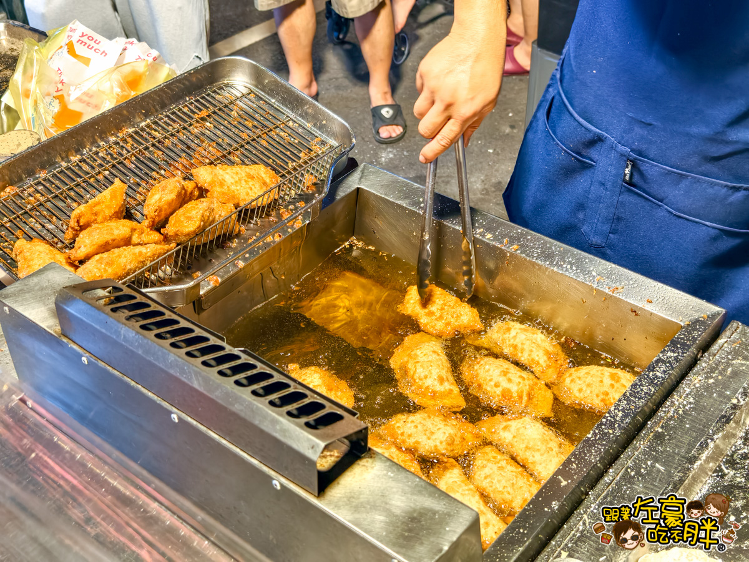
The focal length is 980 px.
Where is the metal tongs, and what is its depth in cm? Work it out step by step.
Location: (465, 226)
Edges: (425, 303), (461, 135)
Span in the image = sqrt((461 - 425)**2 + (303 - 135)**2) = 172 px
Physical span ~ 22.8 cm
Depth = focal length * physical span / span in the image = 980 * 22.8 / 172 = 129.9 cm
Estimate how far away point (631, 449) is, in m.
1.065
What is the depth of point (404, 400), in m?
1.240
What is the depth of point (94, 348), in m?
0.984
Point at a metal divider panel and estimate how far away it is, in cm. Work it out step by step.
Location: (215, 381)
Edges: (60, 291), (352, 462)
Span in the image = sqrt((352 - 60)**2 + (462 - 291)**2) = 338 px
Physical span ~ 32.1 cm
Depth = focal length * physical span / span in the image = 980 * 32.1 / 338 = 93.1 cm
